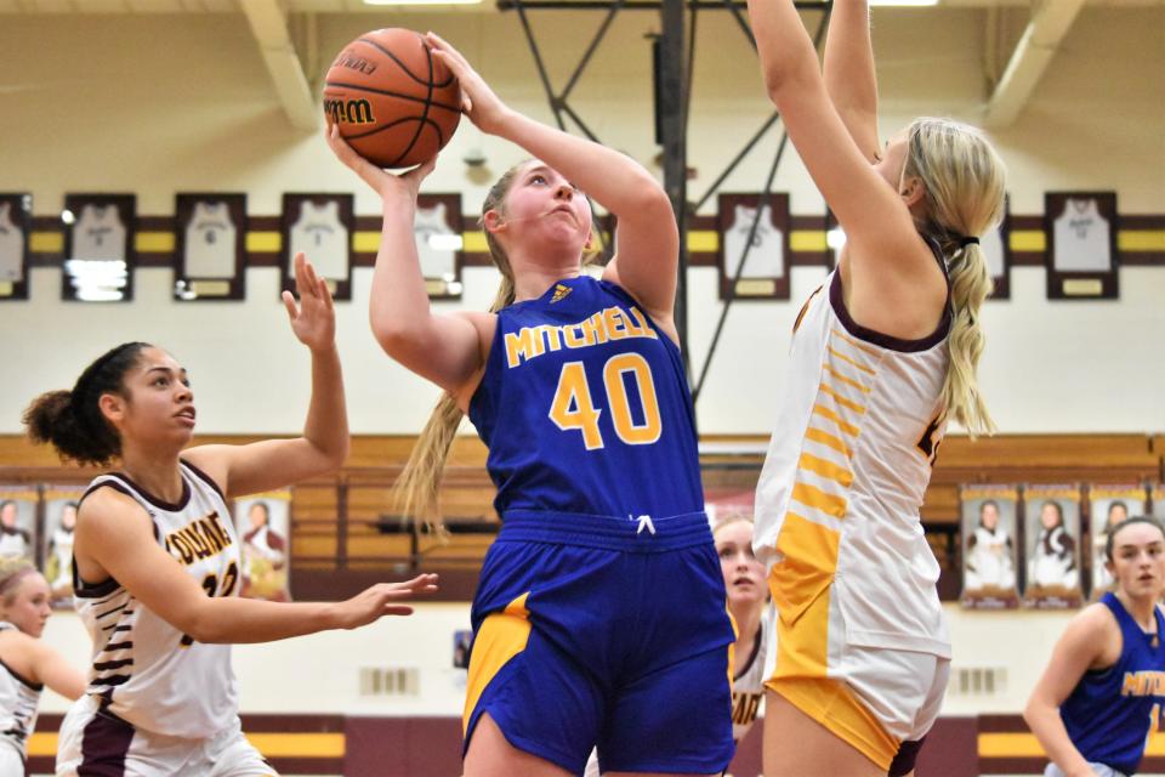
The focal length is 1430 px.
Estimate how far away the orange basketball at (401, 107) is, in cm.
309.4
